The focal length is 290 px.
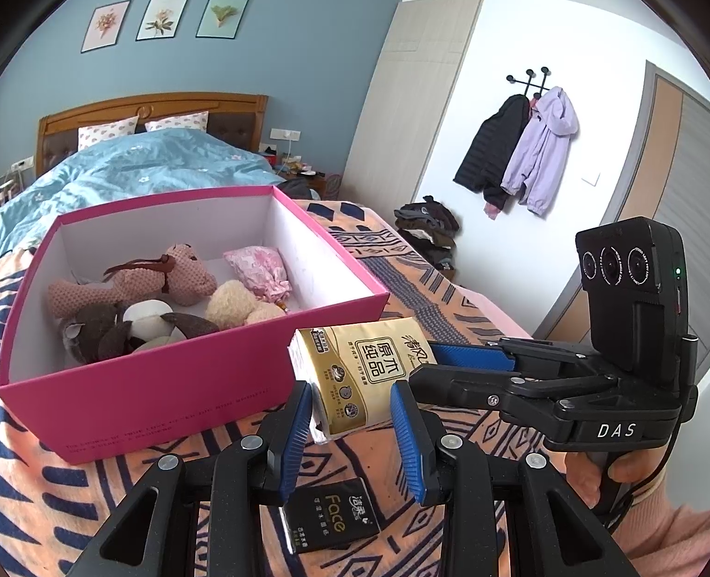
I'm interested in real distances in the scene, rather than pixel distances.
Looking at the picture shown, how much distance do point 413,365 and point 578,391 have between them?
8.3cm

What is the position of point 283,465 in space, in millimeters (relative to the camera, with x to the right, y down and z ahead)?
(-20, 47, 65)

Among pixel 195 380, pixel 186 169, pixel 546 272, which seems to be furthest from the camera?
pixel 546 272

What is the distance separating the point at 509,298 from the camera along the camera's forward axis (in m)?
1.435

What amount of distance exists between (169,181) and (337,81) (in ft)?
5.817

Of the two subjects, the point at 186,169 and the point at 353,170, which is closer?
the point at 186,169

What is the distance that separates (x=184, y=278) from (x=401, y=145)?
2.062m

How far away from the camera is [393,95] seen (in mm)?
1898

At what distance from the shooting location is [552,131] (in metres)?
0.987

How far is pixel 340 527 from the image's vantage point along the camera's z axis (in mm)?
140

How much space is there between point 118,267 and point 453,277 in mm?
1756

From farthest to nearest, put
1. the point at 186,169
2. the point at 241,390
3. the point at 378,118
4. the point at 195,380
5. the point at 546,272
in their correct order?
the point at 378,118
the point at 546,272
the point at 186,169
the point at 241,390
the point at 195,380

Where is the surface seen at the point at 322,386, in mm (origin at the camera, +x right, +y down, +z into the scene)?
(-13, 39, 110)

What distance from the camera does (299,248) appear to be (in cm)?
31.6

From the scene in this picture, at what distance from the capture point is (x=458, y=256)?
1.697 metres

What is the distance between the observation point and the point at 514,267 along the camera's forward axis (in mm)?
1393

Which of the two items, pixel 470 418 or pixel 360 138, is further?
pixel 360 138

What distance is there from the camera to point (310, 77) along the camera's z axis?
1.793 m

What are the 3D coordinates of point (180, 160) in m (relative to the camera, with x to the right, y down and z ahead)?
(-0.855, -0.656, 1.126)

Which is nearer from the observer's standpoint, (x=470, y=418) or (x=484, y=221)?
(x=470, y=418)

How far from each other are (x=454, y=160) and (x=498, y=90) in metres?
0.578

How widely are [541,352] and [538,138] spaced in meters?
1.445

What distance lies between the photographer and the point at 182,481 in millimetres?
54
